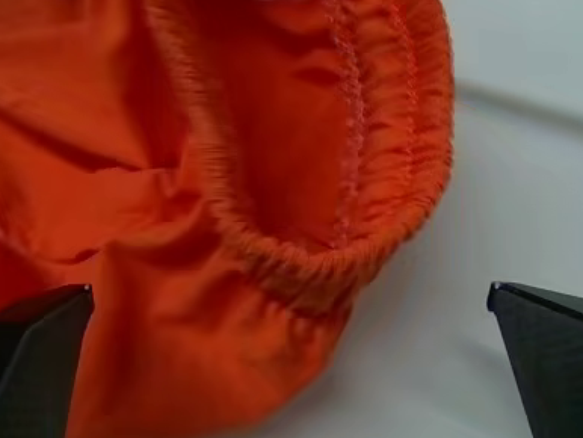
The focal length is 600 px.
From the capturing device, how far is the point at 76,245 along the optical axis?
0.420ft

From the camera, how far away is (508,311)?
0.10 meters

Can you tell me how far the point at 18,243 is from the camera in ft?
0.42

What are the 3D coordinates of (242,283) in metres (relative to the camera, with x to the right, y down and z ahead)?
(-0.009, 0.012, 0.106)

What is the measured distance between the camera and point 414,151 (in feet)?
0.35

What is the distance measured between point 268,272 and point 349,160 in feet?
0.10

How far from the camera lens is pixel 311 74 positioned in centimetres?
12.5

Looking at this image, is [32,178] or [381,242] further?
[32,178]

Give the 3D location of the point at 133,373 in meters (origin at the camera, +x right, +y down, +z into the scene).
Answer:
(-0.029, 0.029, 0.108)

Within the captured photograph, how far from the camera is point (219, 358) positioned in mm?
106

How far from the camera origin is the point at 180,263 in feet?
0.36

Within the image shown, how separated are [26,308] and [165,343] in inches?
1.32

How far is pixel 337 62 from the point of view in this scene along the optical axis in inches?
4.80

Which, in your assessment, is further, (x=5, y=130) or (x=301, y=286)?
(x=5, y=130)

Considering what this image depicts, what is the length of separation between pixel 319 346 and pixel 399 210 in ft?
0.09

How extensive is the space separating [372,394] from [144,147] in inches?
2.93

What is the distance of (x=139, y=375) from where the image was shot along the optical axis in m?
0.11

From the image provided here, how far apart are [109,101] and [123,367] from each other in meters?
0.07

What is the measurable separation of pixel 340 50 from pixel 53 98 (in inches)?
2.84

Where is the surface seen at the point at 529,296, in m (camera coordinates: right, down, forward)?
(0.037, 0.012, 0.097)

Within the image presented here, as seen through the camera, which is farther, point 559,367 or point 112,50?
point 112,50
